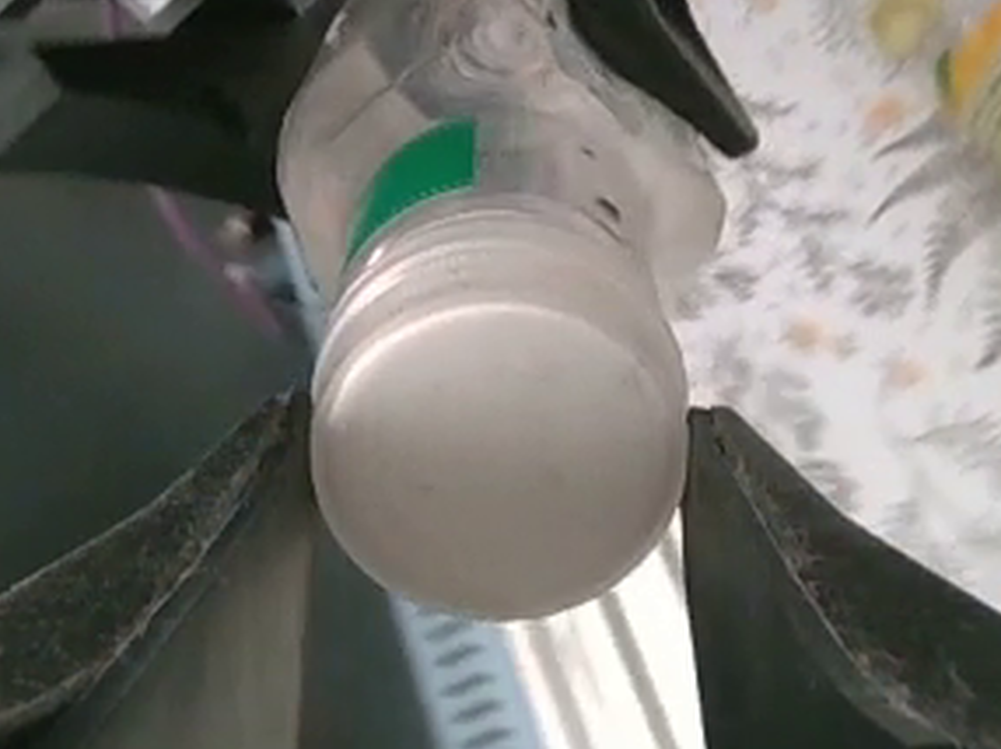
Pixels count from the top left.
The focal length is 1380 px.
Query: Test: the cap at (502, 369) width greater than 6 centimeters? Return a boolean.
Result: False
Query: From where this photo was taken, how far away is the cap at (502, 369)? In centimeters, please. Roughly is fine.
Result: 14 centimeters
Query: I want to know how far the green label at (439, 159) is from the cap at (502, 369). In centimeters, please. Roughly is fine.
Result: 5 centimeters
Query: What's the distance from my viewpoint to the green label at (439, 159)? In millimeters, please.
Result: 180 millimeters
